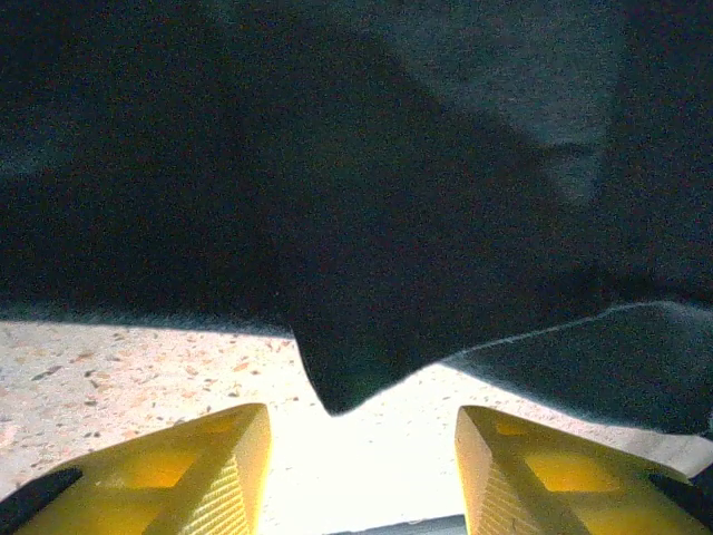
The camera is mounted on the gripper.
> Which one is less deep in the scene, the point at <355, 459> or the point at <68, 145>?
The point at <68, 145>
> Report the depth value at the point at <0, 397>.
About 10.5 cm
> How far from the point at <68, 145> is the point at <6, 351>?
About 5.4 cm
